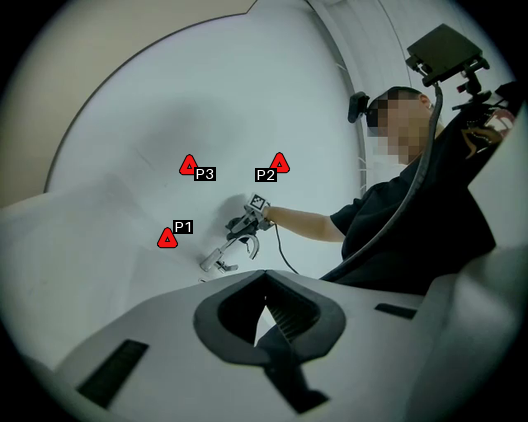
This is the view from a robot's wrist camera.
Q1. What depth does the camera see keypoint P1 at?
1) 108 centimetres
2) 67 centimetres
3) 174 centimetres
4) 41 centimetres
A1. 4) 41 centimetres

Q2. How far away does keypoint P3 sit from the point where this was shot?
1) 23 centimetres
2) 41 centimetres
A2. 2) 41 centimetres

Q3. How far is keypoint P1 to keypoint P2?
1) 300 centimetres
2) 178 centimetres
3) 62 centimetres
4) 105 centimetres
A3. 3) 62 centimetres

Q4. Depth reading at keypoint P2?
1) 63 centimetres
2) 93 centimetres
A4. 1) 63 centimetres

